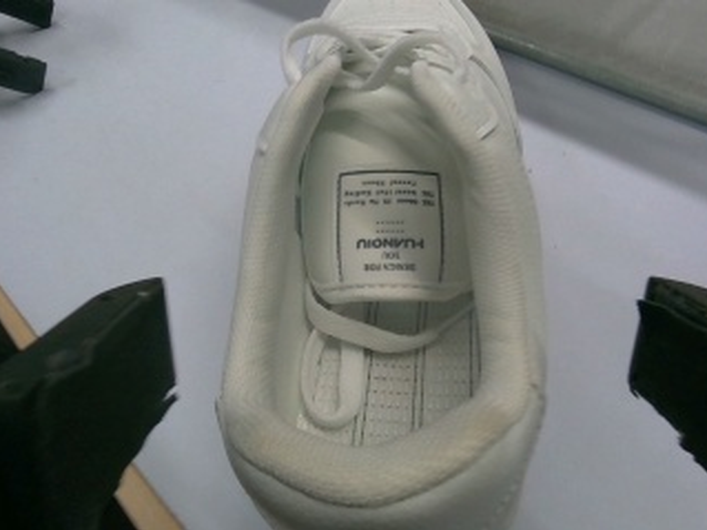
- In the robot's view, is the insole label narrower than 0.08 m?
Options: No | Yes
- Yes
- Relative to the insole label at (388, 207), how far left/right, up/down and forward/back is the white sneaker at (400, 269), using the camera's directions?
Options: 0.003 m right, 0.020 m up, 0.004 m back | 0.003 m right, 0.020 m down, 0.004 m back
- 0.003 m right, 0.020 m down, 0.004 m back
